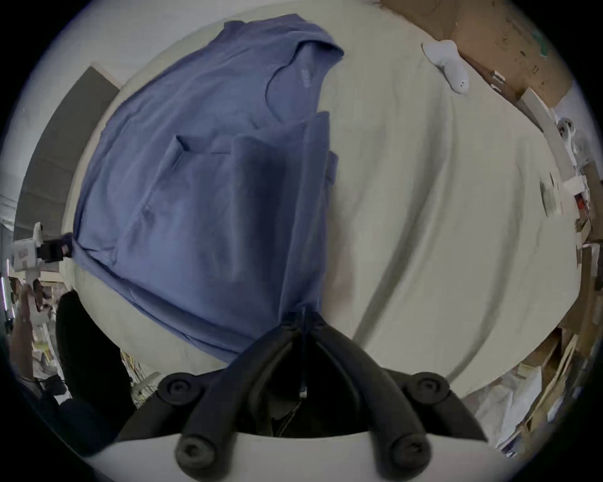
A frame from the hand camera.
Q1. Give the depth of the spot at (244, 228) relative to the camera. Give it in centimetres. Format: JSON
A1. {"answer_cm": 13.0}

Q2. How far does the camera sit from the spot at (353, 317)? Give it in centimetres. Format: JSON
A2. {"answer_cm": 11.1}

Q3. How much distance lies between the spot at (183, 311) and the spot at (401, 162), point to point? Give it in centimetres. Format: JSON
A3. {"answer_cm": 22.2}

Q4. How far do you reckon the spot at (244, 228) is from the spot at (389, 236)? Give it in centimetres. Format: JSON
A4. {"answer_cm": 10.4}

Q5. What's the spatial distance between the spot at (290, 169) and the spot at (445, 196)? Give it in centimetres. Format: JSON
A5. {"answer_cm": 12.4}

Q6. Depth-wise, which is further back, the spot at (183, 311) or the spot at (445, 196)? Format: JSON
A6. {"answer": "spot at (183, 311)"}

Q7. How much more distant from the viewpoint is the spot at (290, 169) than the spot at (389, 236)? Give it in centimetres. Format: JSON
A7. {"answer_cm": 2.3}

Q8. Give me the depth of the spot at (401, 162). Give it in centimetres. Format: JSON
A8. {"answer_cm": 11.1}

